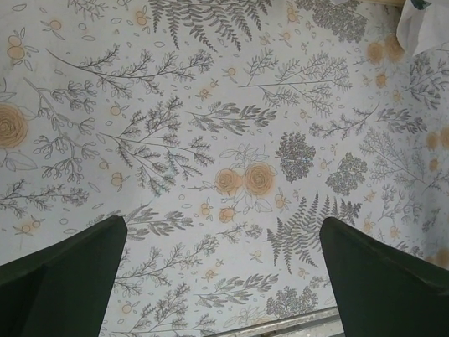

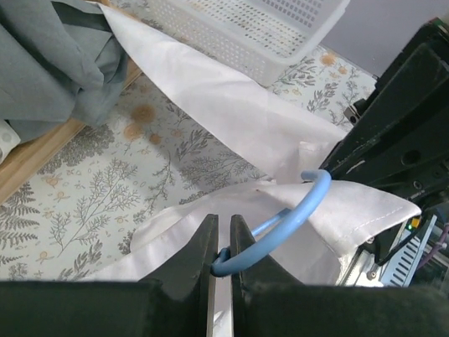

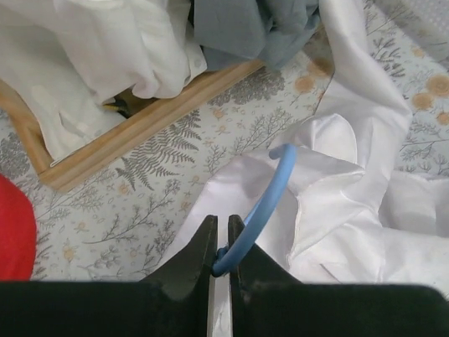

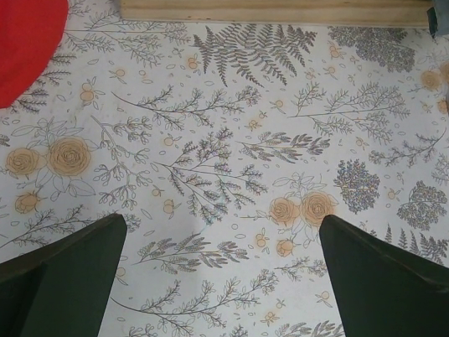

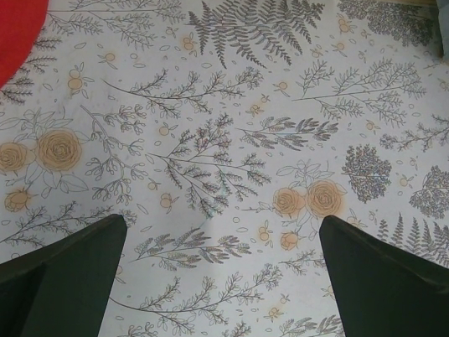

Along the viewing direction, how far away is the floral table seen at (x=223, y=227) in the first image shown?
about 37.3 cm
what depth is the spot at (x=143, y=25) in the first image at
about 33.0 cm
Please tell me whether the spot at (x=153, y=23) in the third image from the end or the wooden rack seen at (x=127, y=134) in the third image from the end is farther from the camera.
the wooden rack seen at (x=127, y=134) in the third image from the end
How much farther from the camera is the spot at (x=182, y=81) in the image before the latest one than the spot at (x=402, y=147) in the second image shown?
18.4 cm
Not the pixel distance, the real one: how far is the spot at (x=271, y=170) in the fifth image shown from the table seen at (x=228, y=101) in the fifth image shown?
about 8.2 cm
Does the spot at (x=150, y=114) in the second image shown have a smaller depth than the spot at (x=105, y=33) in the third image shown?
no
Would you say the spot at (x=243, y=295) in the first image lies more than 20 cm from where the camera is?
yes
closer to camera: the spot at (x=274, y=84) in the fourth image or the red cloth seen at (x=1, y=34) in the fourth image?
the red cloth seen at (x=1, y=34) in the fourth image
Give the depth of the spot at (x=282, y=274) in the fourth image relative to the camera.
about 32.8 cm
